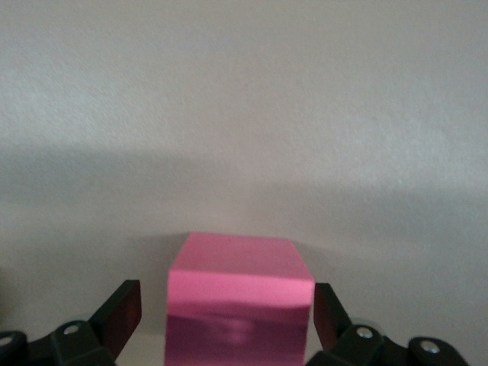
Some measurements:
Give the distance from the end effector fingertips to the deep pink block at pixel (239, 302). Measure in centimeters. The gap is 4.8 centimeters.
